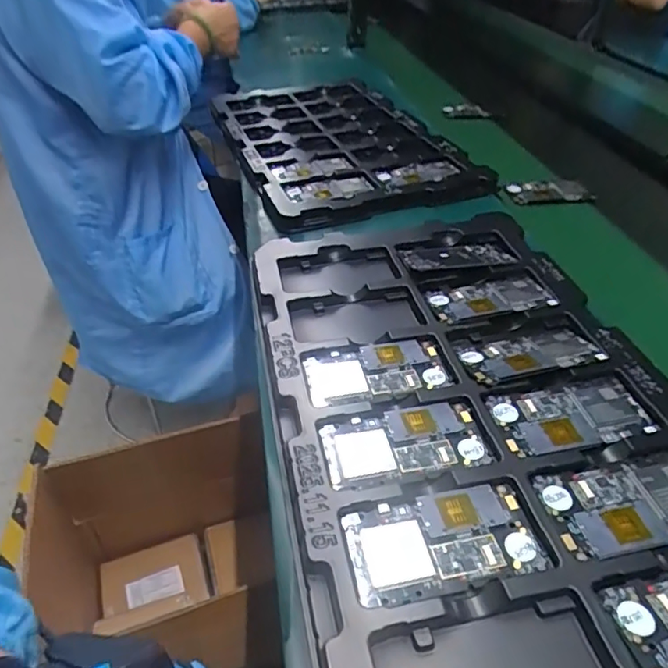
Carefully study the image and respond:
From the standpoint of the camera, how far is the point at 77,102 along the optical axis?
81.5cm

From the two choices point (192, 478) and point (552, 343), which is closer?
point (552, 343)

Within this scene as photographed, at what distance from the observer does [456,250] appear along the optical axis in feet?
2.127

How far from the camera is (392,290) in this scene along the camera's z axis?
23.39 inches

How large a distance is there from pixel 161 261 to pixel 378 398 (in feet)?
2.229

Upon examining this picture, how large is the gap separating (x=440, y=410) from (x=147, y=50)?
0.758m

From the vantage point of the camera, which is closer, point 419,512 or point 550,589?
point 550,589

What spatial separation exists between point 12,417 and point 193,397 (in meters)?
0.613

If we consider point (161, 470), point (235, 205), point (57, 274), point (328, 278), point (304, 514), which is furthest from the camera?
point (235, 205)

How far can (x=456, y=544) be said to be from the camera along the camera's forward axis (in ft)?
1.186

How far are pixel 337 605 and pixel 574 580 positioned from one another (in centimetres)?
14.9

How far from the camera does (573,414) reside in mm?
448

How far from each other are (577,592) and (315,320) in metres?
0.350

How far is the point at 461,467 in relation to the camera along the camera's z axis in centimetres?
40.9

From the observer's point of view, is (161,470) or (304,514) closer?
(304,514)

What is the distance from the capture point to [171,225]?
1008mm

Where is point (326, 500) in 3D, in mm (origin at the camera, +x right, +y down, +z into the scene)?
(-5, 118, 382)

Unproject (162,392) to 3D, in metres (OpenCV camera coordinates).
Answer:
(-0.357, 0.121, 1.119)

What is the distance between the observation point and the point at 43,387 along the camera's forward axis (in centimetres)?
145.2

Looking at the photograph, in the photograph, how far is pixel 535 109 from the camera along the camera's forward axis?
124.4cm

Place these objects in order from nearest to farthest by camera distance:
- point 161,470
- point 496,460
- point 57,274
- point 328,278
point 496,460 → point 328,278 → point 161,470 → point 57,274

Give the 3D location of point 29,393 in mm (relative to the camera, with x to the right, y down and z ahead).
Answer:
(-815, 160, 1435)

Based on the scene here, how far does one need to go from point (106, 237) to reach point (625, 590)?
936mm
